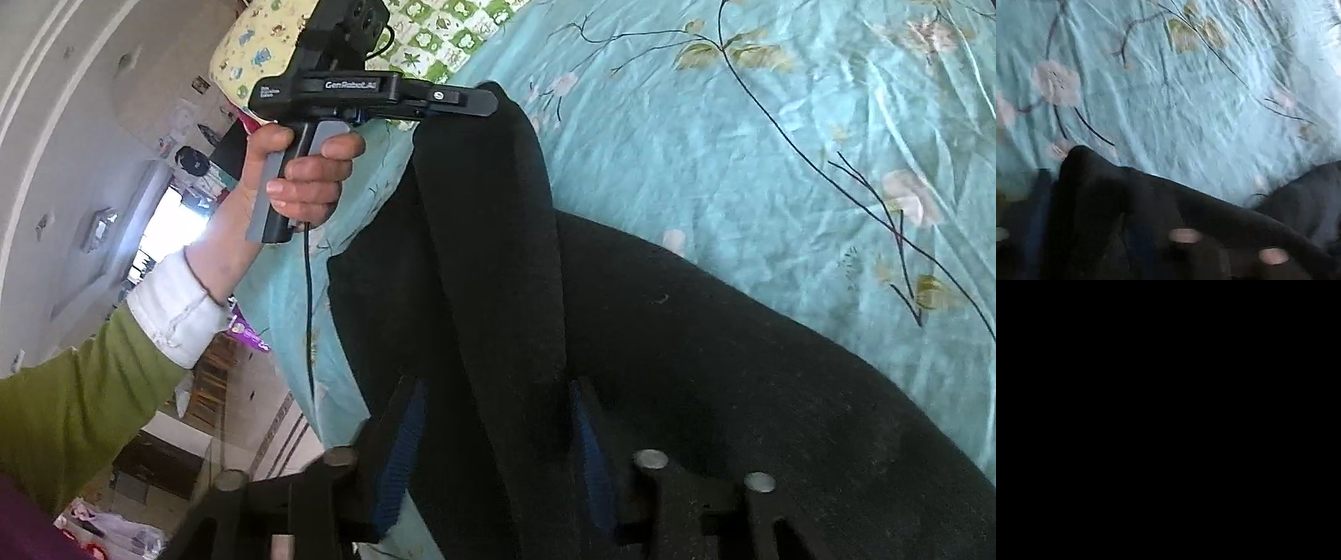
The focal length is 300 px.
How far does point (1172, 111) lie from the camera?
8.23 inches

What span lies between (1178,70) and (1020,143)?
0.425ft

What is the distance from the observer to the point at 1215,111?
9.43 inches

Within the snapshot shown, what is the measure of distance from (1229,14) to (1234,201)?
0.192 meters

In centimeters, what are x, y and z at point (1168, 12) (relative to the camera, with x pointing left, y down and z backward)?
(-0.4, -10.4, -23.3)

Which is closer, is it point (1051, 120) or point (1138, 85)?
point (1051, 120)

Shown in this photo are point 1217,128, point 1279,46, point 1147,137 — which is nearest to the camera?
point 1147,137

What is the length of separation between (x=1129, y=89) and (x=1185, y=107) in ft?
0.158

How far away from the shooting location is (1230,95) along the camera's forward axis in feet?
0.845

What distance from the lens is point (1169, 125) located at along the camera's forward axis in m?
0.205

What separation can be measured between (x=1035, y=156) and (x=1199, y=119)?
12.5 cm

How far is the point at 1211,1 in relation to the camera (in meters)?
0.283

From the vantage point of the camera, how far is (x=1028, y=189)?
0.450 feet

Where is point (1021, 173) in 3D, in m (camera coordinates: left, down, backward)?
(0.072, 0.018, -0.137)

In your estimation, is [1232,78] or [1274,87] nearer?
[1232,78]

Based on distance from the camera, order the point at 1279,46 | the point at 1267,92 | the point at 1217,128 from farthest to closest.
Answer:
the point at 1279,46 → the point at 1267,92 → the point at 1217,128

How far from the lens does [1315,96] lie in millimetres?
365

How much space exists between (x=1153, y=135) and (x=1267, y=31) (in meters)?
0.238

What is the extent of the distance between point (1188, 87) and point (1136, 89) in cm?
4.8

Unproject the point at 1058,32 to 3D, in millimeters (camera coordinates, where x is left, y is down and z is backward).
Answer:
(65, -65, -165)

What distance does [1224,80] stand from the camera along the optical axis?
0.843ft

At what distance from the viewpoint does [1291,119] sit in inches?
12.75

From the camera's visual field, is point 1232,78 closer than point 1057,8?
No
